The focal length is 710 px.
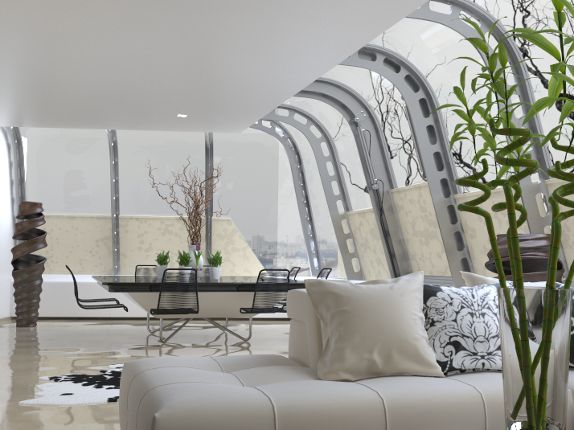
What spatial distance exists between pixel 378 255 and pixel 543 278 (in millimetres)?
4849

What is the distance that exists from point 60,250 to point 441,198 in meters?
7.13

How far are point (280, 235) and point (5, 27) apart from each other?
6.97 m

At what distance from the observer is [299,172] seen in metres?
12.0

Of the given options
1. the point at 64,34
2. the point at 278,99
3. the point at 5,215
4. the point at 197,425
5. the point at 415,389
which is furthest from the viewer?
the point at 5,215

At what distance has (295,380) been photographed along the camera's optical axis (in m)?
3.19

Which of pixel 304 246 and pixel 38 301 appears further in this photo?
pixel 304 246

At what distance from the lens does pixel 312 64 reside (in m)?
6.90

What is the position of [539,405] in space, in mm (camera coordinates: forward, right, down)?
(1870, 671, 508)

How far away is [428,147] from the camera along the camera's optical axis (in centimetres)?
758

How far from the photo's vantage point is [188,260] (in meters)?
8.92

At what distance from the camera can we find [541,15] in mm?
5619

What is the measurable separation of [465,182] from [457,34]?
489 cm

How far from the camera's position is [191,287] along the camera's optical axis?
7807 millimetres

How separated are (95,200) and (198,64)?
18.7 feet

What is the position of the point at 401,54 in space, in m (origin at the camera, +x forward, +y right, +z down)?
(7.41, 1.20, -1.68)

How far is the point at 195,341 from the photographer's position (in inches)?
345

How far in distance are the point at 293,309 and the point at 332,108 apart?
6148 mm

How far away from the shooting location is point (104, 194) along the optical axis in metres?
12.0

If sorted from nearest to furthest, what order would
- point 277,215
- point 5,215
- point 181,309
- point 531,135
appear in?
1. point 531,135
2. point 181,309
3. point 5,215
4. point 277,215

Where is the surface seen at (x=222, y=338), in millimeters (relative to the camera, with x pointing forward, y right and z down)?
(9140, -824, 1581)

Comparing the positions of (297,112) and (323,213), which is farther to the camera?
(323,213)

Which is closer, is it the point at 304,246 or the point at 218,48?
the point at 218,48
